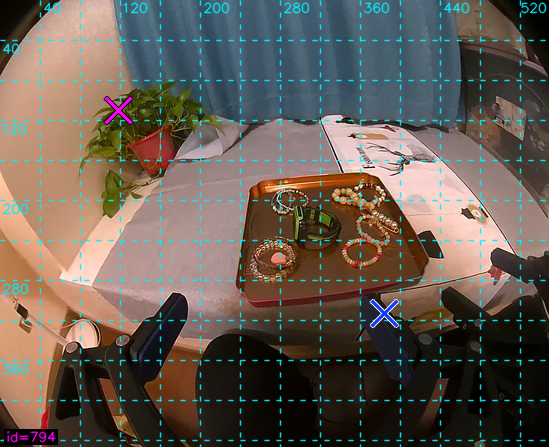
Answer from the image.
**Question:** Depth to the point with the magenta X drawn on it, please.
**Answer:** roughly 0.401 m

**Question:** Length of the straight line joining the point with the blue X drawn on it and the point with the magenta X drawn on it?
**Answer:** roughly 0.702 m

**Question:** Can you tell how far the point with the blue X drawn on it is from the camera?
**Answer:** roughly 0.083 m

